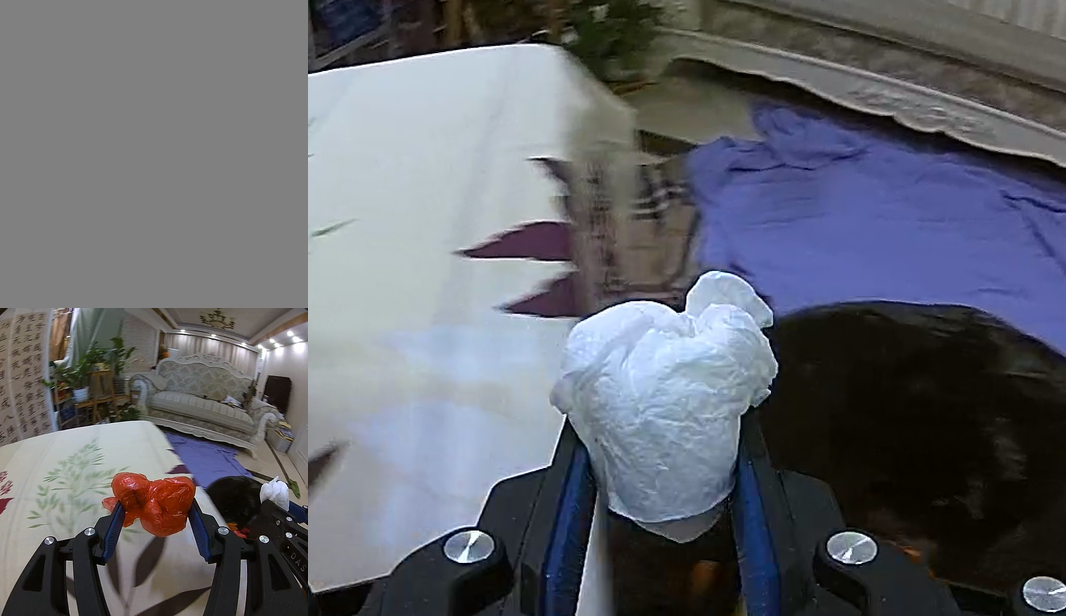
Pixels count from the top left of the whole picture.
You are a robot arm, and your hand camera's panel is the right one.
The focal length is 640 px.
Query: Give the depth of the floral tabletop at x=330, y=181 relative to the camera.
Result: ~311 millimeters.
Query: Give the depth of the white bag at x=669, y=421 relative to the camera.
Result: ~100 millimeters.
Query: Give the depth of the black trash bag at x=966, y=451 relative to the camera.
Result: ~356 millimeters.
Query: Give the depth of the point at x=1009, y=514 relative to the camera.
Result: ~340 millimeters.
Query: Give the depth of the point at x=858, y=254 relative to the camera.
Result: ~1254 millimeters.
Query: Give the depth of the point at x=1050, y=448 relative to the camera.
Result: ~317 millimeters.
